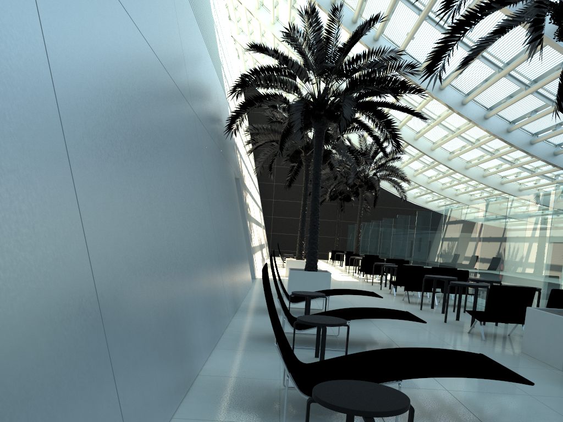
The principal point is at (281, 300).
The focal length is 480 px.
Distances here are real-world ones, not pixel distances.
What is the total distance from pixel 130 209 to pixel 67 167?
3.04 feet

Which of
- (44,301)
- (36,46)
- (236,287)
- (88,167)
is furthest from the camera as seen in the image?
(236,287)

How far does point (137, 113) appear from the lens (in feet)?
12.9

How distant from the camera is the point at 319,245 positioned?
36.3 m

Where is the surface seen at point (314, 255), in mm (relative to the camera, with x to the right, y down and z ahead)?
(819, -1093, 11804)

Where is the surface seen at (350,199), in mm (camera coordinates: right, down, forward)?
(4668, -6835, 32429)

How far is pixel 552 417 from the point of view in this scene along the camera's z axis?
4.10 metres

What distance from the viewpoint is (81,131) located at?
2654mm

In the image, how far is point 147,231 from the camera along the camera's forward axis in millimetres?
3663

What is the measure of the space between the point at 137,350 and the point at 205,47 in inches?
393

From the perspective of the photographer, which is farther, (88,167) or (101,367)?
(88,167)

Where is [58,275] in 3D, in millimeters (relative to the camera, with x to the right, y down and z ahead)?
(-989, -109, 2127)

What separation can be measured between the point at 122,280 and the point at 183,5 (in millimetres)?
7026

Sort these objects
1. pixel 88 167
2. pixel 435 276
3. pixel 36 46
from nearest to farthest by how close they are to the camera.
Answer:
pixel 36 46
pixel 88 167
pixel 435 276

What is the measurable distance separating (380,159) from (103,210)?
23.1 m

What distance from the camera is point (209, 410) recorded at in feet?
12.3

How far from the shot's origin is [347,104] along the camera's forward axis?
9.95 metres

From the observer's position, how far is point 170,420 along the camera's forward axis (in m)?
3.52

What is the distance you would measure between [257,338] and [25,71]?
474 centimetres

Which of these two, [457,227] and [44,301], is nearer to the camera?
[44,301]

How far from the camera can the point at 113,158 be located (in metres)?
3.14

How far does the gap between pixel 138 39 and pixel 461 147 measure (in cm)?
2058
